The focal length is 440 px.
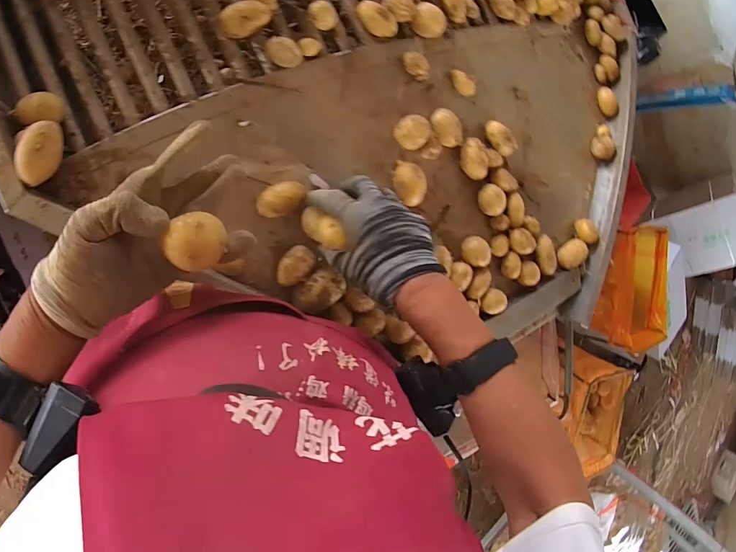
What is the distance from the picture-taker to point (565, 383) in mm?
727

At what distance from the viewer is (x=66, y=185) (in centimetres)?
34.4

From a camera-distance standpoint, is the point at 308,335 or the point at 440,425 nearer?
the point at 308,335

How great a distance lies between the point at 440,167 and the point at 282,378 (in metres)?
0.363

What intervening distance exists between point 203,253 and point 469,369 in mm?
224

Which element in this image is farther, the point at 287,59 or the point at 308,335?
the point at 287,59

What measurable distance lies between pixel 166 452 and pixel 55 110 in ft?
1.147

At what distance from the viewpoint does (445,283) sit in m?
0.384

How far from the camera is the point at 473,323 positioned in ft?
1.216

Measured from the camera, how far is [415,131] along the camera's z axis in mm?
476

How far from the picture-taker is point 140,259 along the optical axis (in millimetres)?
274

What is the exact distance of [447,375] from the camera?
359mm

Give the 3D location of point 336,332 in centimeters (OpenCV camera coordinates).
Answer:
(-2.3, 4.2, 32.9)

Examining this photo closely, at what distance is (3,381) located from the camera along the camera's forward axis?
205 mm

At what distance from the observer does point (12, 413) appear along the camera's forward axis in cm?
21.1

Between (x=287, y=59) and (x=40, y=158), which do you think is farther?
(x=287, y=59)

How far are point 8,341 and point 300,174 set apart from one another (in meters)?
0.327

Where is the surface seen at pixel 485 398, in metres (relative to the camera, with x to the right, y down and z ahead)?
(0.099, 0.093, 0.340)

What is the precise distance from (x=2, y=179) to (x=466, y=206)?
53.0 centimetres

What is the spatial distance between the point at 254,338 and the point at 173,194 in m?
0.118

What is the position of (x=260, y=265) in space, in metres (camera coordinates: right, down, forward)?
(-0.111, -0.011, 0.453)
